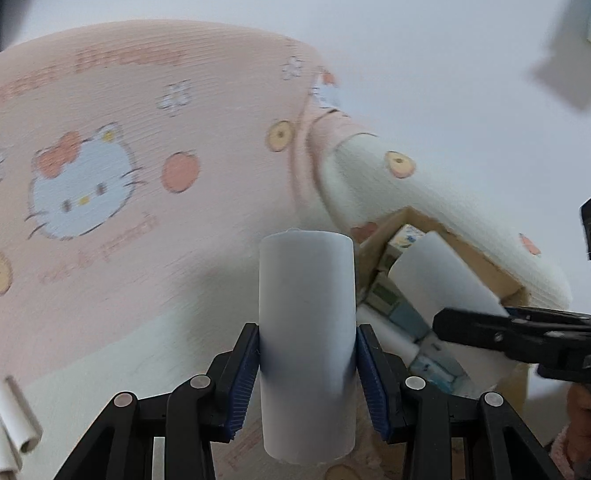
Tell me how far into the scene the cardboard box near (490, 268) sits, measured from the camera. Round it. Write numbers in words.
thirty-four centimetres
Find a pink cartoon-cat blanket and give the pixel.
(97, 167)
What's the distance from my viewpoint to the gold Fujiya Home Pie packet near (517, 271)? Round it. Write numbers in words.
not found
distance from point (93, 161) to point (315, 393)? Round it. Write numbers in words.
forty-three centimetres
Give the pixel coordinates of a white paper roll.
(307, 313)
